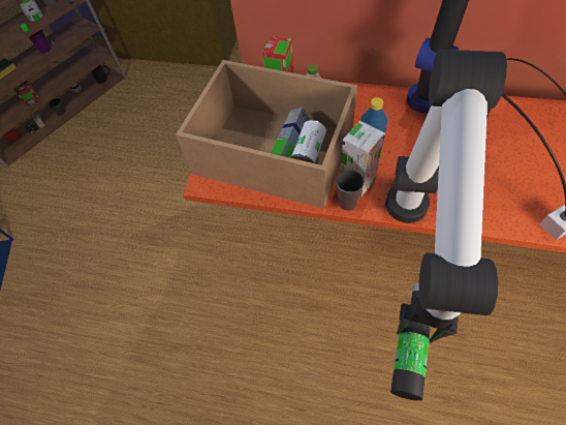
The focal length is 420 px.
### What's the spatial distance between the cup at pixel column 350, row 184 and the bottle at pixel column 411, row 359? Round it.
47cm

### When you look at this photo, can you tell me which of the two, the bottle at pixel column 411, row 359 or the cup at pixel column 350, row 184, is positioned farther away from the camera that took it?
the cup

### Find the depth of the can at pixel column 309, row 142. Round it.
112cm

